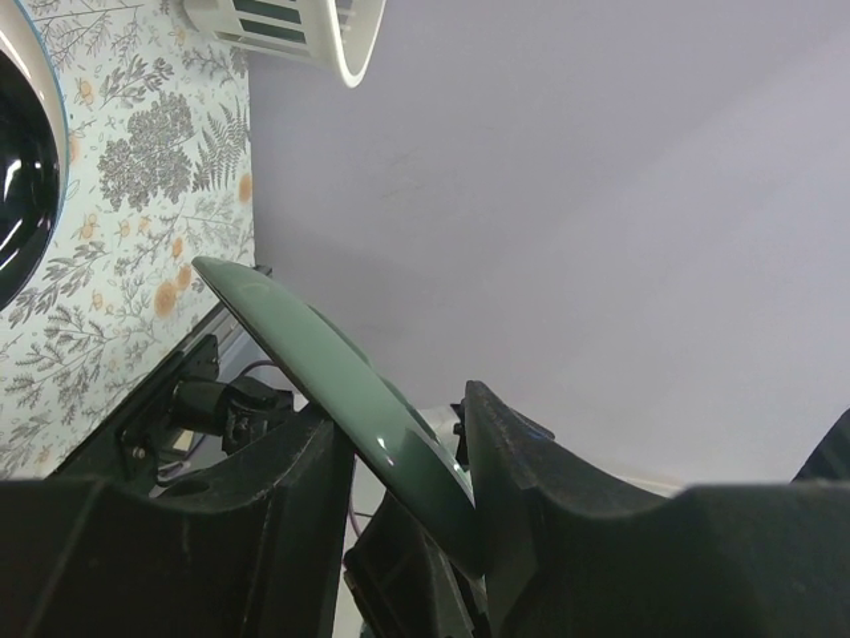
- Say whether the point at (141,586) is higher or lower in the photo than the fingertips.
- Lower
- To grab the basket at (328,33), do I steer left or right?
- Left
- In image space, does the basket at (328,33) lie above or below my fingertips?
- Above
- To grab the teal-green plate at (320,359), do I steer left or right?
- Left
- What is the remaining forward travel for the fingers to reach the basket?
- 38.2 cm
